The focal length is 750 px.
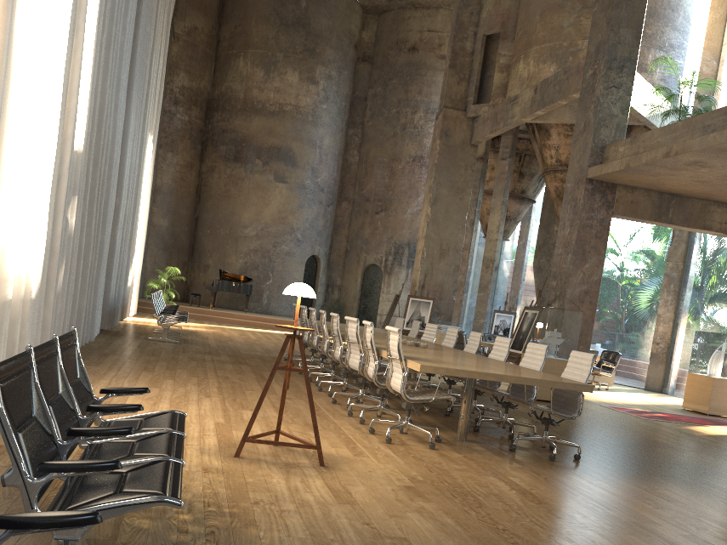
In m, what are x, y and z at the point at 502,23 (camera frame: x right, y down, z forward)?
(3.48, -6.19, 19.73)

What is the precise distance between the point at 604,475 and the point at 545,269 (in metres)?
14.8

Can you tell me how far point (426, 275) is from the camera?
60.8ft

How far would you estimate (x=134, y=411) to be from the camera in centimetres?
368

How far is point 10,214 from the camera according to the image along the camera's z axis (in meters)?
5.57

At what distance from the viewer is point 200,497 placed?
13.2ft

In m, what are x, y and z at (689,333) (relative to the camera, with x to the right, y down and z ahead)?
(17.37, 3.31, 40.43)

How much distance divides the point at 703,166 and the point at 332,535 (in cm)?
964

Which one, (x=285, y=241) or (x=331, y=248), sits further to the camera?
(x=331, y=248)

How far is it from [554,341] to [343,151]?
10.6 meters

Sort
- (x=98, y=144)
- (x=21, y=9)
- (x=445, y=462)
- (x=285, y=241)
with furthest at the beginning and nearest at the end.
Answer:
(x=285, y=241)
(x=98, y=144)
(x=445, y=462)
(x=21, y=9)

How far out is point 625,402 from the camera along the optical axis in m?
14.2

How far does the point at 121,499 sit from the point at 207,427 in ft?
11.7

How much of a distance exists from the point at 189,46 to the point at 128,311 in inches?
457

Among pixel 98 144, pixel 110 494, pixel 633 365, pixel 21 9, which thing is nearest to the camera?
pixel 110 494

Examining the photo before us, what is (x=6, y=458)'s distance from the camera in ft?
14.0

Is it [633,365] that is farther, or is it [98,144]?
[633,365]

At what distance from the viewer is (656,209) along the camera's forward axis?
1362 cm

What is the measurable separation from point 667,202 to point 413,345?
684 centimetres

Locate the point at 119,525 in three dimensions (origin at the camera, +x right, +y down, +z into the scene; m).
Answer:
(-1.16, 1.19, 3.39)

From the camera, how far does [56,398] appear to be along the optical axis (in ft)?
11.1

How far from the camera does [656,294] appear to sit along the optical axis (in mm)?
36653
